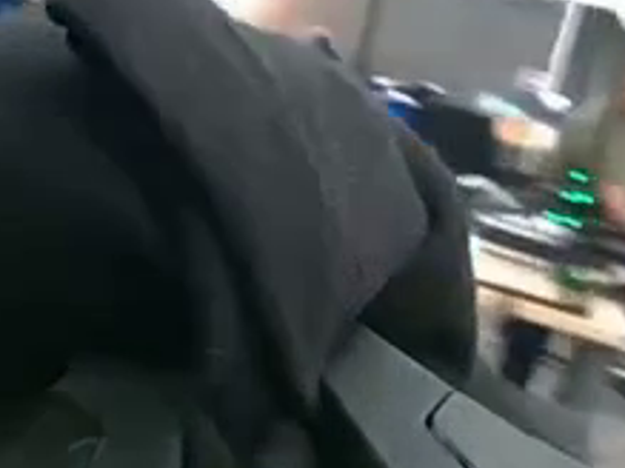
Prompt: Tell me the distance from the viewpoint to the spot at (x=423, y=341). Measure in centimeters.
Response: Relative to the camera, the spot at (x=423, y=341) sits at a depth of 12 cm.

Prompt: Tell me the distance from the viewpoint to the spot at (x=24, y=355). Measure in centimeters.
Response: Relative to the camera, the spot at (x=24, y=355) sits at a depth of 9 cm.

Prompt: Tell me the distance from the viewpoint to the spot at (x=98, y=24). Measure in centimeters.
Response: Relative to the camera, the spot at (x=98, y=24) sits at a depth of 10 cm.

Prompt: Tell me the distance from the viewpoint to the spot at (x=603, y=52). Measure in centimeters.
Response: Relative to the camera, the spot at (x=603, y=52) sits at a depth of 348 cm.

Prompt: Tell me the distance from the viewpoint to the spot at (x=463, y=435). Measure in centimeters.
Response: Relative to the camera, the spot at (x=463, y=435) sits at a depth of 7 cm.

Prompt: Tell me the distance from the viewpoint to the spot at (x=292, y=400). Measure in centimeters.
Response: Relative to the camera, the spot at (x=292, y=400) sits at a depth of 8 cm.

